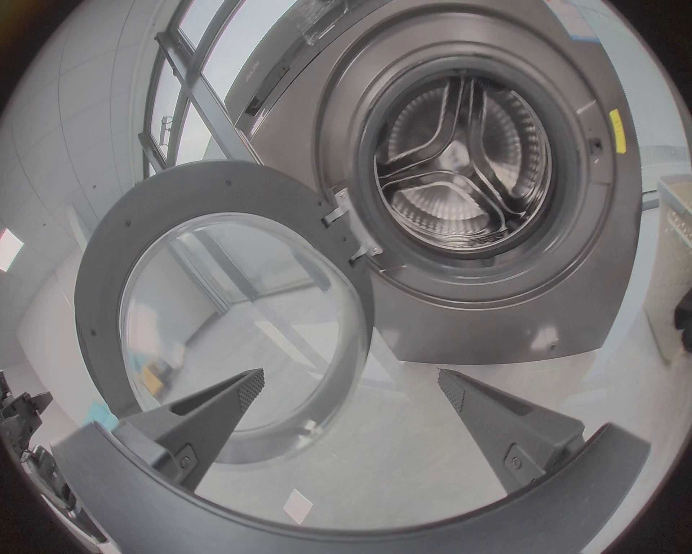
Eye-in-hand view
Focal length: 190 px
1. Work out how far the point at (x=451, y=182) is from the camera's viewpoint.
Maybe 42.7 centimetres.
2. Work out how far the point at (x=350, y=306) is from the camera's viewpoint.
Maybe 27.2 centimetres.
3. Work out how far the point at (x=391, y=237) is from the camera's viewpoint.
Maybe 30.0 centimetres.
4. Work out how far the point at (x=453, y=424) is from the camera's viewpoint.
Maybe 33.0 centimetres.
